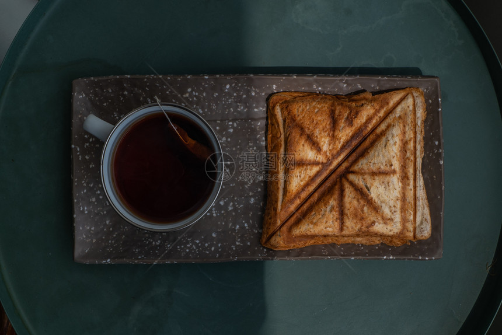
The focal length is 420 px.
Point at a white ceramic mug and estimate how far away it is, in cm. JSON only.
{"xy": [116, 138], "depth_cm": 28.2}
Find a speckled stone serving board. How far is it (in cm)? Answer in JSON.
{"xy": [246, 180], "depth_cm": 33.7}
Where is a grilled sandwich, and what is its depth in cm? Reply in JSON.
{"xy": [346, 170], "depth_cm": 33.4}
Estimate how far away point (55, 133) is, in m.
0.349
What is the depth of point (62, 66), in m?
0.351
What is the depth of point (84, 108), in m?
0.330
